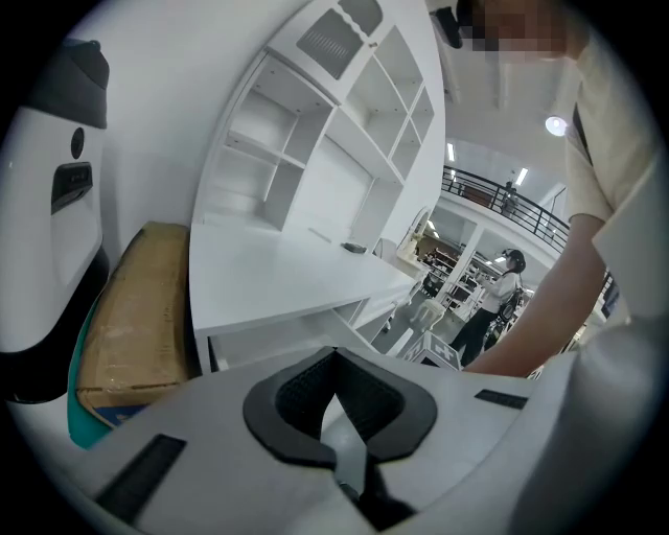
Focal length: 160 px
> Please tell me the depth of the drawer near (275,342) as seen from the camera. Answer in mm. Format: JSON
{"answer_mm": 380}
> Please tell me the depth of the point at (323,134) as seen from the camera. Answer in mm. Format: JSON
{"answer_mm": 436}
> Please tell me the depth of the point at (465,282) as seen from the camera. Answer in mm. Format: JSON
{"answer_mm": 3446}
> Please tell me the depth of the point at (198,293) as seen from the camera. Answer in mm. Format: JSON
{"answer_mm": 166}
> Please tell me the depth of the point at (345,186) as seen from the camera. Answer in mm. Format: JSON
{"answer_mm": 929}
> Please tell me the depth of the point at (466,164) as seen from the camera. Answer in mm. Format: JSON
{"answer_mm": 3456}
